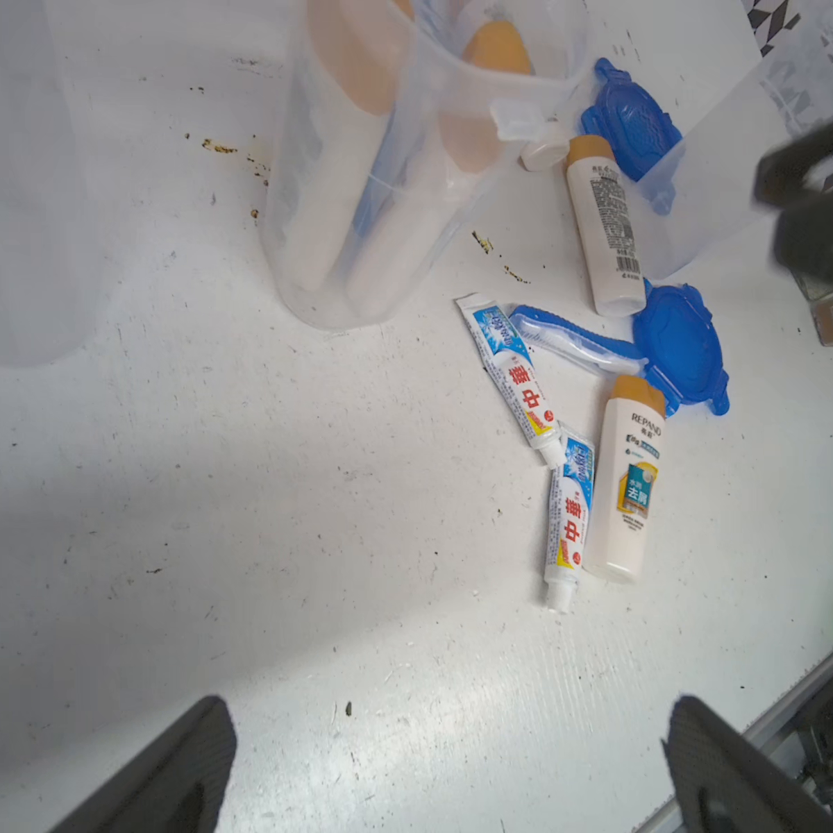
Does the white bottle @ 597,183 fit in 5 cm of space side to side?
Yes.
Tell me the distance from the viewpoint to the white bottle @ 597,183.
32.7 cm from the camera.
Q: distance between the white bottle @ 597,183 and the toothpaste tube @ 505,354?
I get 15.4 cm.
